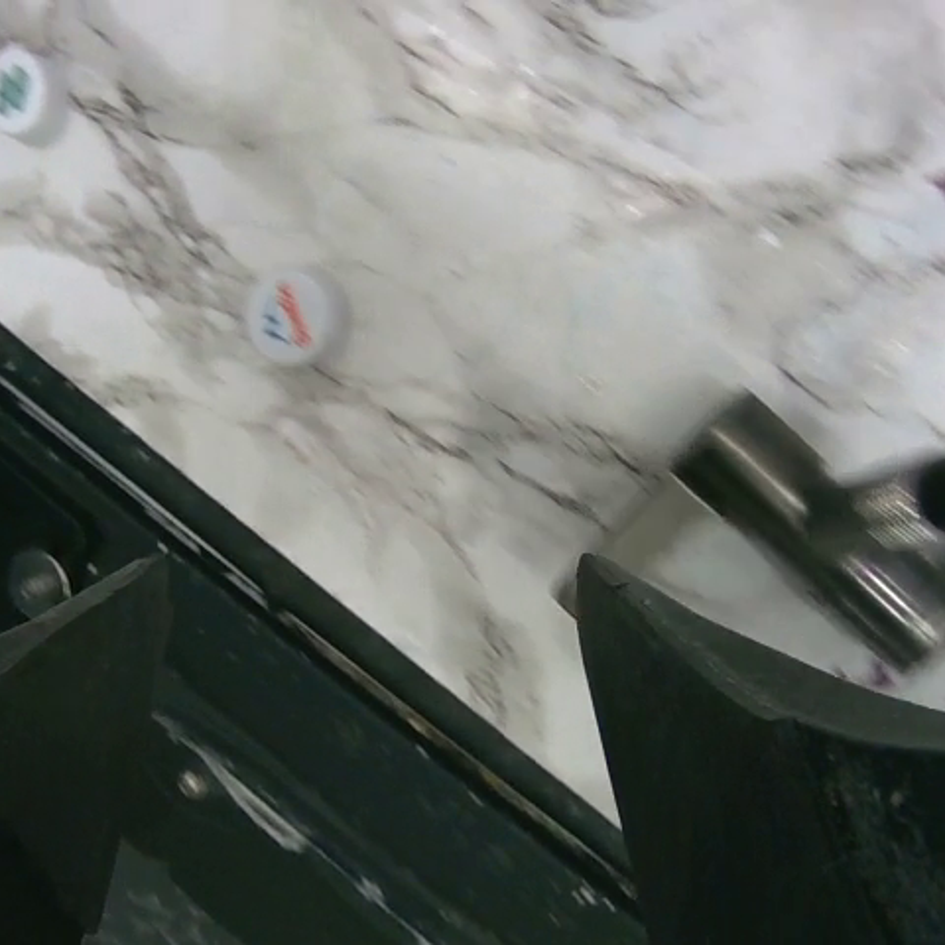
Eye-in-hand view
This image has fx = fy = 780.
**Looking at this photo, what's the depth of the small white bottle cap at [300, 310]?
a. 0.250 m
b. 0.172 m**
a

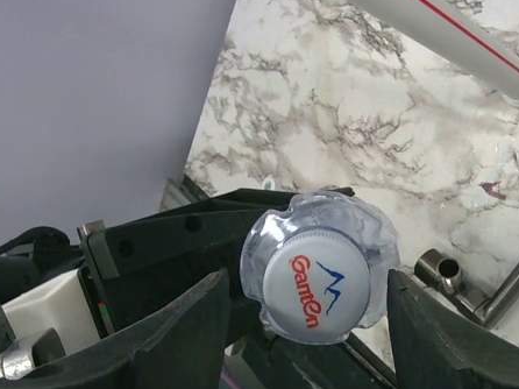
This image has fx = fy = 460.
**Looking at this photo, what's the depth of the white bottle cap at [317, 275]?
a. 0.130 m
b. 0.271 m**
a

